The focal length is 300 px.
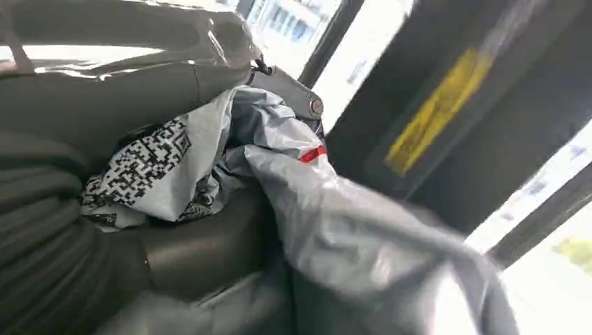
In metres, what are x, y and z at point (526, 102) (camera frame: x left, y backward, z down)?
(-0.149, -0.196, -0.044)

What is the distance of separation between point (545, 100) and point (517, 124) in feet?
0.066

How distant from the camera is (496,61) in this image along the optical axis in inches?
8.04

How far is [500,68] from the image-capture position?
0.666ft

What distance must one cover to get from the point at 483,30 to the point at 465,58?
20 mm

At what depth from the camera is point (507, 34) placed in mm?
200

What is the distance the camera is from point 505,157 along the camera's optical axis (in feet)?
0.668

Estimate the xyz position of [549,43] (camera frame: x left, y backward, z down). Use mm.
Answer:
(-157, -187, -79)

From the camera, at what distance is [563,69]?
18.4 centimetres

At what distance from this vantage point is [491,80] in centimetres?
20.7

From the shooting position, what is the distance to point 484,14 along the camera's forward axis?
0.207 meters

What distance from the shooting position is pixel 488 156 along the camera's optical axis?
210mm

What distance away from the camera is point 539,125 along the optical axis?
0.192 meters

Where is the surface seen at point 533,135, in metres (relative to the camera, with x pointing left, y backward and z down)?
(-0.152, -0.194, -0.022)

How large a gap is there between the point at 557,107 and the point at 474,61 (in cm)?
6.0
